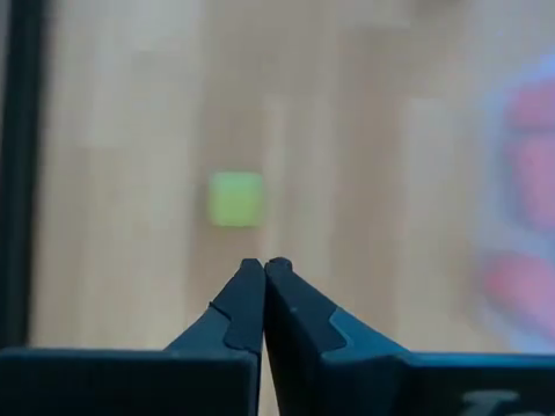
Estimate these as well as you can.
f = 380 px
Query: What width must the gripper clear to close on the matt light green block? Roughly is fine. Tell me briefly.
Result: Somewhere near 4 cm.
